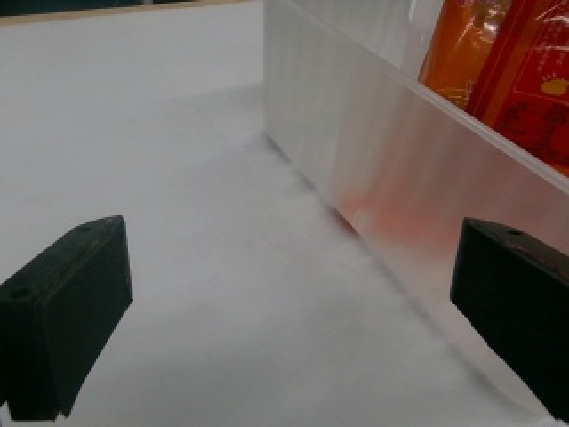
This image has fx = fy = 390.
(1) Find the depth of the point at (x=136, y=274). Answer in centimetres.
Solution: Roughly 17.6 centimetres.
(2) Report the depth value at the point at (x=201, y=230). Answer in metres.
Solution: 0.199 metres, roughly.
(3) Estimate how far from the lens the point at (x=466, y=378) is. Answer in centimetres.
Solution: Roughly 16.7 centimetres from the viewpoint.
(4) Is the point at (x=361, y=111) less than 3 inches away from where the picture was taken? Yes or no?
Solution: no
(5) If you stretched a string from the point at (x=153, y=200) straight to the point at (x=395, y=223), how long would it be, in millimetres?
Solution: Just about 126 millimetres.
